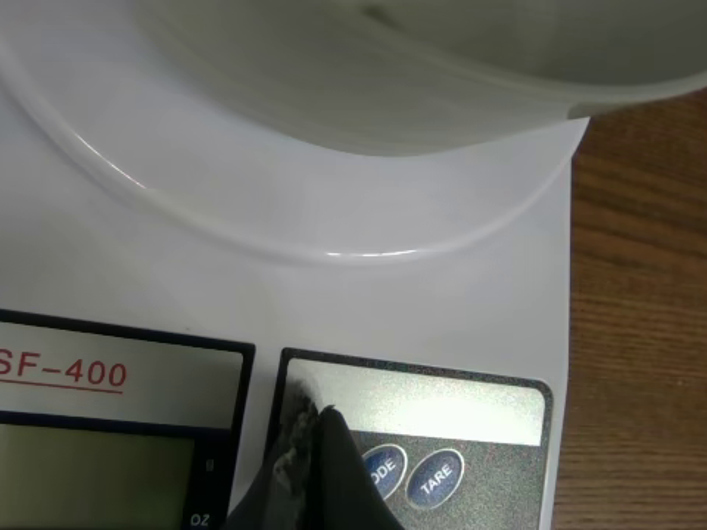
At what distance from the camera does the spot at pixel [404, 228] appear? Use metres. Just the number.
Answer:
0.106
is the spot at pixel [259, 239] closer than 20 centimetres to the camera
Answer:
Yes
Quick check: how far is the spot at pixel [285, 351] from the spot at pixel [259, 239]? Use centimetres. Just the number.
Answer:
2.4
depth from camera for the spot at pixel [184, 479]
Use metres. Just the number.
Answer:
0.091
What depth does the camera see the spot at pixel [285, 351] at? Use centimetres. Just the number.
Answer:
9.9
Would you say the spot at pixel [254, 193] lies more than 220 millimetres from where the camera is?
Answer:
No
